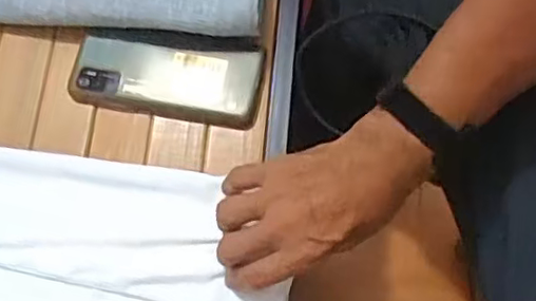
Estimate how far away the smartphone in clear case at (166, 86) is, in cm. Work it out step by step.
Edges: (75, 60), (261, 87)
Physical span: about 16.2 cm
Span in the image = sqrt((261 - 75)^2 + (87 - 60)^2) = 188 px
Focal length: about 650 px
Depth = focal length * physical span / span in the image = 650 * 16.2 / 188 = 56.0 cm
